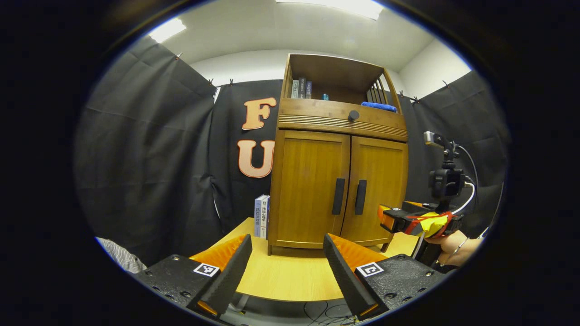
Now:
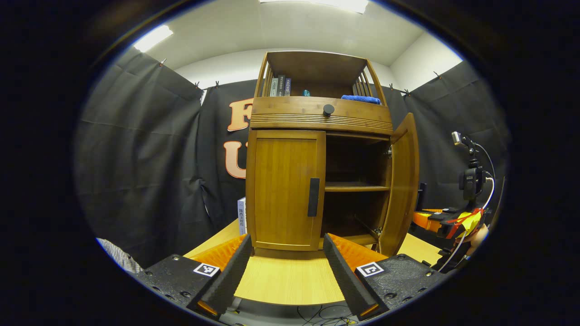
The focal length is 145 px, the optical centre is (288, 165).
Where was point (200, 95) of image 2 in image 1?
[213, 92]
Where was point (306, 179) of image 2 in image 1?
[331, 179]
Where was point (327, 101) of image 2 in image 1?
[351, 107]
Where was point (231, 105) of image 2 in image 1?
[246, 104]
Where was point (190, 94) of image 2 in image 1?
[204, 90]
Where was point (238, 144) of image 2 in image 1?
[253, 143]
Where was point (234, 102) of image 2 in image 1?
[250, 101]
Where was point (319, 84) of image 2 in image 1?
[335, 88]
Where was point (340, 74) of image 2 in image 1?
[357, 80]
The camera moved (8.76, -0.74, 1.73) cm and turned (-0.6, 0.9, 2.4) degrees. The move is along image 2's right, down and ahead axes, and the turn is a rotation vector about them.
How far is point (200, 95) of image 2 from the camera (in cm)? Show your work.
Same point in image 1: (213, 92)
Lens distortion: too large to triangulate
Depth by eye ≈ 106.9 cm
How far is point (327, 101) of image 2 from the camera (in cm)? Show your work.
Same point in image 1: (351, 107)
Lens distortion: too large to triangulate
Depth by eye ≈ 49.3 cm
